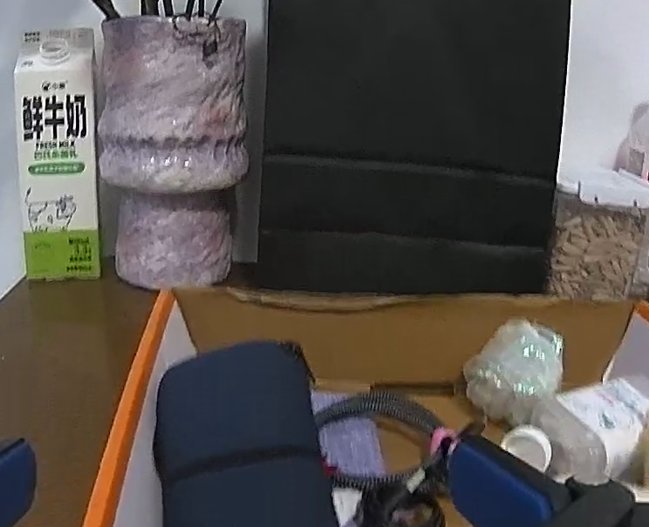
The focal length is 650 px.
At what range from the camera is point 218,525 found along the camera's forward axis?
235 millimetres

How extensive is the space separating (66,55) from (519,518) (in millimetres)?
551

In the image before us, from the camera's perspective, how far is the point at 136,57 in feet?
1.63

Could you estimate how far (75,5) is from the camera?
598 mm

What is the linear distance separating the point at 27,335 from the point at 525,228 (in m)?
0.43

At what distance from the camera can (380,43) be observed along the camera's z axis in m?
0.52

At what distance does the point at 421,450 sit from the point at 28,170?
41.7 cm

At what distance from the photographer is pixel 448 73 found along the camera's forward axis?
0.52 metres

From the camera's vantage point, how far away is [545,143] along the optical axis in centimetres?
53.2

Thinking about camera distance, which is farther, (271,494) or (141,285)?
(141,285)

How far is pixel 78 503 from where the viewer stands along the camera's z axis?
305 mm

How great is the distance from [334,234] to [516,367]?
0.738ft

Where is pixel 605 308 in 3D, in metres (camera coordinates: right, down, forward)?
(0.201, 0.031, 0.433)

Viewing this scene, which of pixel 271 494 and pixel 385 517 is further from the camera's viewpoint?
pixel 385 517

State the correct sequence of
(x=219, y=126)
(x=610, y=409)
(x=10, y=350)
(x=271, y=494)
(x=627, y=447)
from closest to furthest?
(x=271, y=494) → (x=627, y=447) → (x=610, y=409) → (x=10, y=350) → (x=219, y=126)

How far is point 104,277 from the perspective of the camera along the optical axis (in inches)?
23.59

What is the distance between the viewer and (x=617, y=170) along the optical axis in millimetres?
663

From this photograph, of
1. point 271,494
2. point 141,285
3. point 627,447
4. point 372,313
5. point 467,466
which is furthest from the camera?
point 141,285

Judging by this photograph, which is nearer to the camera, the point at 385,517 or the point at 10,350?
the point at 385,517

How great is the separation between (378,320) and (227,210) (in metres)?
0.23

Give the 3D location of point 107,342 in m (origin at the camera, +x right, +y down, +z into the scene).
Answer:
(-0.166, 0.061, 0.479)

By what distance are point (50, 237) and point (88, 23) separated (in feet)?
0.74

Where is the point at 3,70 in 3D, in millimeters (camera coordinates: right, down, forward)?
(-338, -211, 614)
